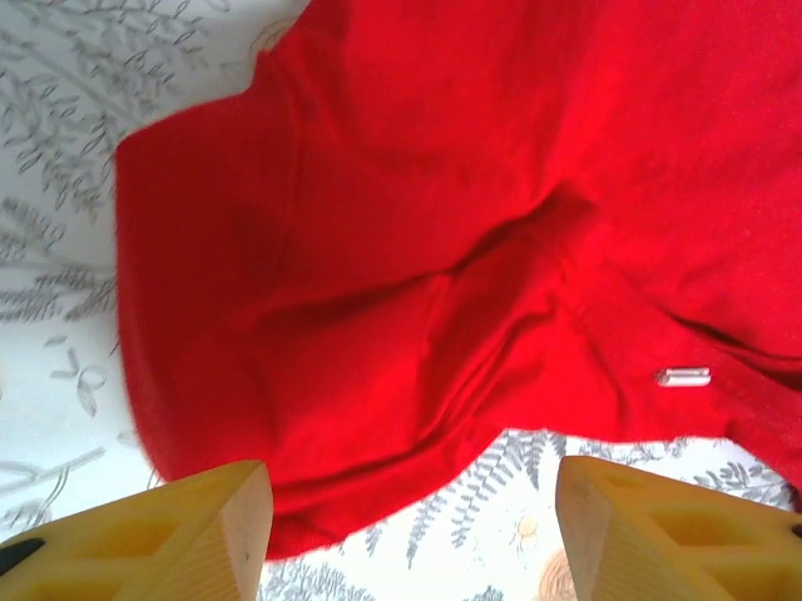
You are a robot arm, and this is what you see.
Prompt: To aim straight at the red cloth located at (466, 215), how far up or down in the end effector's frame should the gripper travel? I need it in cm.
Response: 2.5cm up.

Prompt: What's the z-distance of the red cloth located at (466, 215) from the camera? I need it in cm.
Response: 16.7cm.

Prompt: do i go right to grab the red cloth located at (466, 215)?
Response: Yes.

